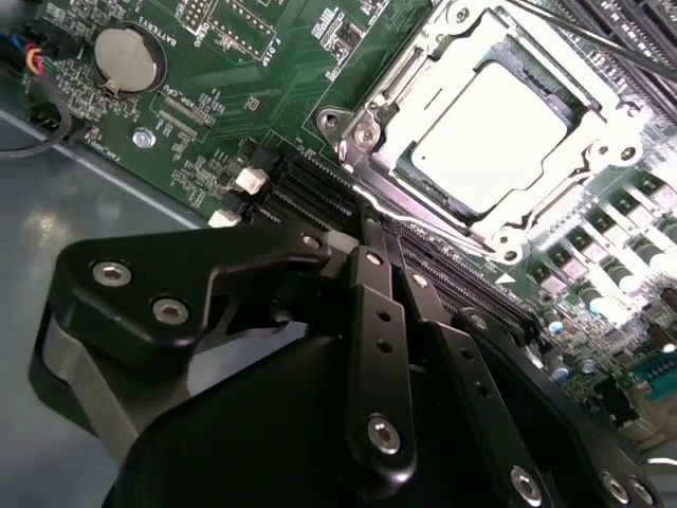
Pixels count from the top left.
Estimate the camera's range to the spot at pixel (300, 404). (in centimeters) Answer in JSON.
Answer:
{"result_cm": 7.3}
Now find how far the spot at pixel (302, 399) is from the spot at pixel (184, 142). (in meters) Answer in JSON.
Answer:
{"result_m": 0.117}
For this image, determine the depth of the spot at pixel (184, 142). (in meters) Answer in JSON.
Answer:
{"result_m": 0.156}
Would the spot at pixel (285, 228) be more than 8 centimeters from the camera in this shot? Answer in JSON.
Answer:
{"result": true}
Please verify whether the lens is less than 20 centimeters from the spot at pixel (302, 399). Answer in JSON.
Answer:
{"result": true}
